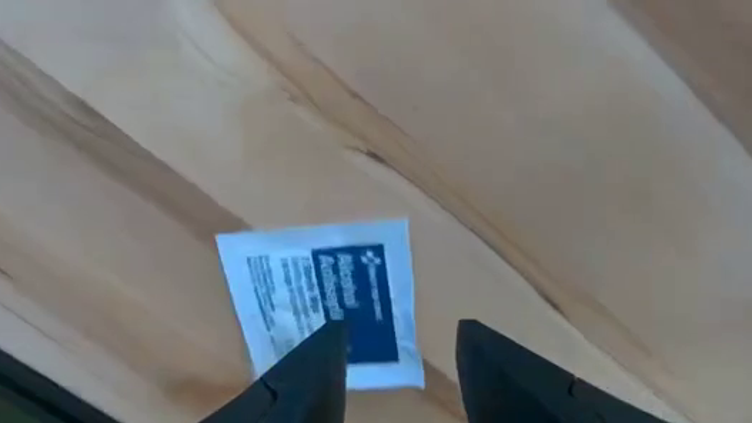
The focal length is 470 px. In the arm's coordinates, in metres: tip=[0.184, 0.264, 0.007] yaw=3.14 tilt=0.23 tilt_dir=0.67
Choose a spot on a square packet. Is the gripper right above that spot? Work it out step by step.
Square packet: pixel (321, 299)
Going straight down, the gripper lands at: (411, 294)
Error right in the image ≈ -0.025 m
Error up in the image ≈ -0.004 m
Image right, in the arm's axes = (cos(yaw), sin(yaw)) = (cos(3.14), sin(3.14)) = (-1.000, 0.002)
Image up, in the arm's axes = (-sin(yaw), cos(yaw)) = (-0.002, -1.000)
Move = error right · image right + error up · image up = -0.025 · (-1.000, 0.002) + (-0.004) · (-0.002, -1.000) = (0.025, 0.004) m
Goal = tip + move = (0.184, 0.264) + (0.025, 0.004) = (0.209, 0.268) m
Length of the move = √(0.025² + 0.004²) = 0.025 m
Lined up (within 0.02 m)? 0.025 ≥ 0.02, so no
